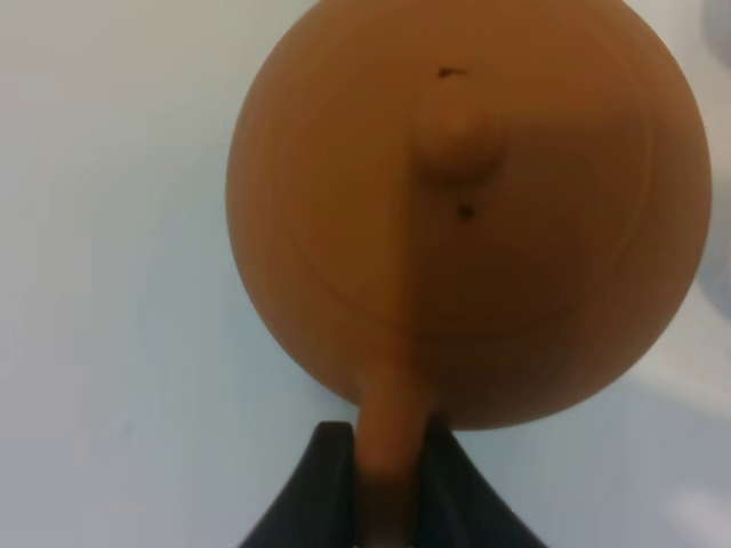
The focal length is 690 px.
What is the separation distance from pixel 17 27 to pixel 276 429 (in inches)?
6.98

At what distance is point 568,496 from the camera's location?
0.937 ft

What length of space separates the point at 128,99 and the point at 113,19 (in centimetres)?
2.8

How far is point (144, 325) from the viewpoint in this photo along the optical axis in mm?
269

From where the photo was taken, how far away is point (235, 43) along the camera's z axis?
0.847ft

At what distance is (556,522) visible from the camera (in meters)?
0.288

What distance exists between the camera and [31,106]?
0.250 meters

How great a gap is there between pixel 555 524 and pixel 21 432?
0.214 metres

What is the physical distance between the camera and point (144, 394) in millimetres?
273

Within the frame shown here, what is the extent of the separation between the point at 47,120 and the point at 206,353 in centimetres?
10.3

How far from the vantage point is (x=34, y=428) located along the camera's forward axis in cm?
26.7

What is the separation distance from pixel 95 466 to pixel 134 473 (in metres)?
0.015

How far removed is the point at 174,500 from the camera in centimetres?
28.2

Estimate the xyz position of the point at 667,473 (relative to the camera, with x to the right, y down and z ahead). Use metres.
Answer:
(0.119, 0.080, 0.276)

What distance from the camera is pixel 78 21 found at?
248mm

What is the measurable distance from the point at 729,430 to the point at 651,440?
0.092ft

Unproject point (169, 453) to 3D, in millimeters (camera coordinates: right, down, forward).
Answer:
(-77, 74, 279)

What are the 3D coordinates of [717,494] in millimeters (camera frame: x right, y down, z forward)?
(135, 86, 268)
